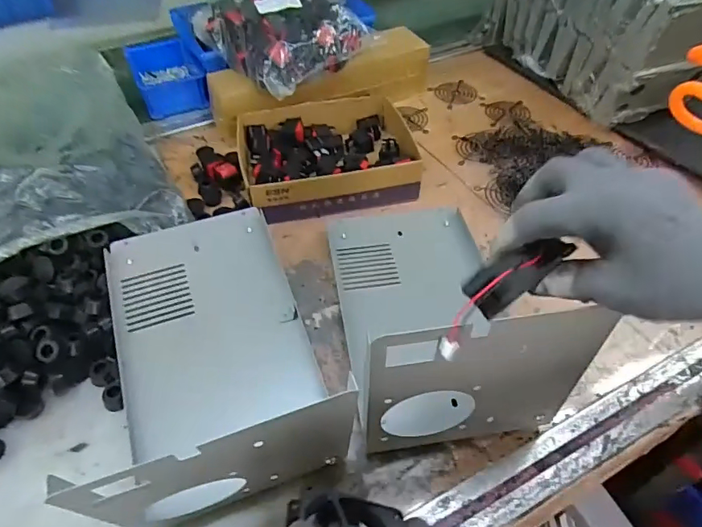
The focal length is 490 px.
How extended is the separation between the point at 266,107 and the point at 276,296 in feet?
1.02

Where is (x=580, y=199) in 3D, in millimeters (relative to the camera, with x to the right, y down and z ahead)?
(122, -34, 259)

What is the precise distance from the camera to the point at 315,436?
38.6cm

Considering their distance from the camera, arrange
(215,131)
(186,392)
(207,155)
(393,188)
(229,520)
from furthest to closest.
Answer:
(215,131)
(207,155)
(393,188)
(186,392)
(229,520)

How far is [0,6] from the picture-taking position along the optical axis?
3.188 feet

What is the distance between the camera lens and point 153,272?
0.47 meters

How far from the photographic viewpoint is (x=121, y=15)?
1.23 m

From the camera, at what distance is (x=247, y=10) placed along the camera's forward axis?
0.67m

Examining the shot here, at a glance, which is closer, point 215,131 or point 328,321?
point 328,321

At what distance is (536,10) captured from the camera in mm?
757

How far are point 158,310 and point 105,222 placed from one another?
0.381 ft

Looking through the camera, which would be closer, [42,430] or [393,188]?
[42,430]

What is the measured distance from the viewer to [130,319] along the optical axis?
443 millimetres

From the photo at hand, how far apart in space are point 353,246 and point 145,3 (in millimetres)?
1088

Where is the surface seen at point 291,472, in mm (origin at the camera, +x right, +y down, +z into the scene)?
(-45, 157, 366)

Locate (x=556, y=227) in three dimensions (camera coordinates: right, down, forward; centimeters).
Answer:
(11.0, -1.9, 26.2)

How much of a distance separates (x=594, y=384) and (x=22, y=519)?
48.5 cm

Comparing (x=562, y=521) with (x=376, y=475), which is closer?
(x=376, y=475)

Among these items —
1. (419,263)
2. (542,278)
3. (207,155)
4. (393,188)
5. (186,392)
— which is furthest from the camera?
(207,155)

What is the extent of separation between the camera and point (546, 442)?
40.1 centimetres

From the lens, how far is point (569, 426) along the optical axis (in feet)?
1.34

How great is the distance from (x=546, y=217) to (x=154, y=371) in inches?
13.10

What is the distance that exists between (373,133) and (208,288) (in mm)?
327
